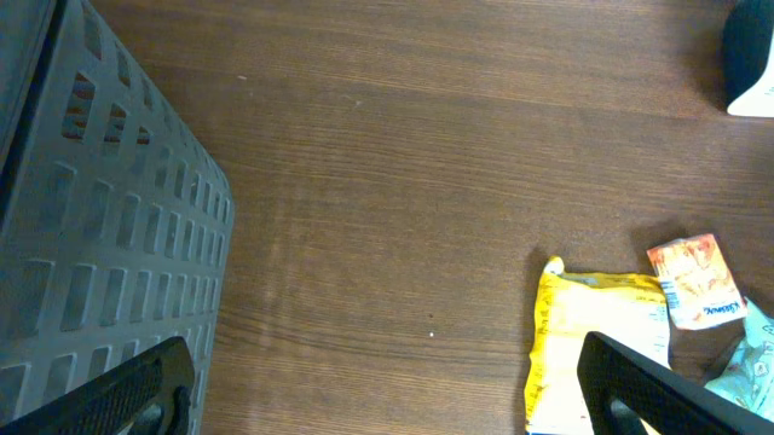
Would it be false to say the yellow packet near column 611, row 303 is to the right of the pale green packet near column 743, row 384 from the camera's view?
yes

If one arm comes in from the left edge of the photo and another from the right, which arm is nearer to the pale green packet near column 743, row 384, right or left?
right

